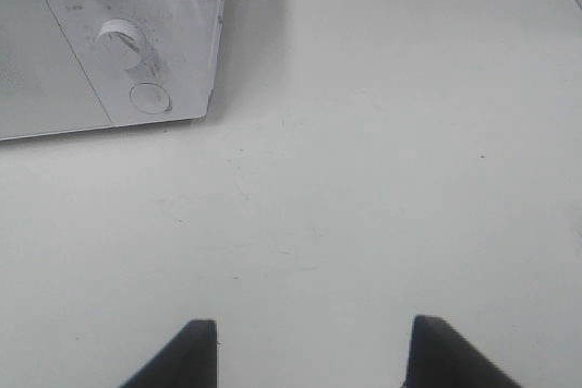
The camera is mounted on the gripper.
Prompt: In end-effector terms, how much left/right and up/down until the tool tip points at the microwave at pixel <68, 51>? Roughly is fine.
Response: 199 mm left and 36 mm up, then it's aligned.

Prompt: How far apart are the jaw tips and the round button at pixel <150, 99>? Roughly is fine.
Response: The gap is 439 mm.

Prompt: how far in front of the tool tip is the microwave, along the approach
Roughly is fine.
Response: 389 mm ahead.

